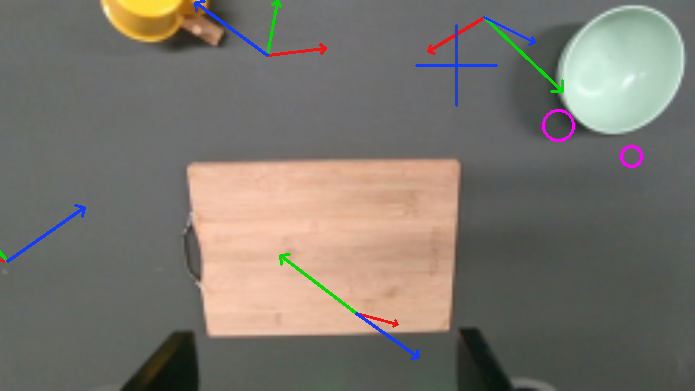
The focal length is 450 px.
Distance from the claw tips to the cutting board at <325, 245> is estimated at 41 centimetres.
